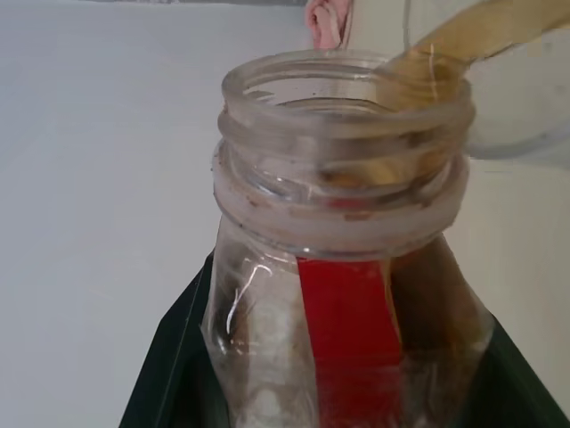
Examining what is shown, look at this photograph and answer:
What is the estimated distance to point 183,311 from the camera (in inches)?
2.75

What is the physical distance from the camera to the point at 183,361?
0.195ft

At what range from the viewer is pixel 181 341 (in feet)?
0.206

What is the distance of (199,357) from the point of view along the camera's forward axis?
0.062 meters

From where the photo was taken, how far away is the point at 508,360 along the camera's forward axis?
0.223ft

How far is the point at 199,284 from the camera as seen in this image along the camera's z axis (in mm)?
74

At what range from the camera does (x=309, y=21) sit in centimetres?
64.9
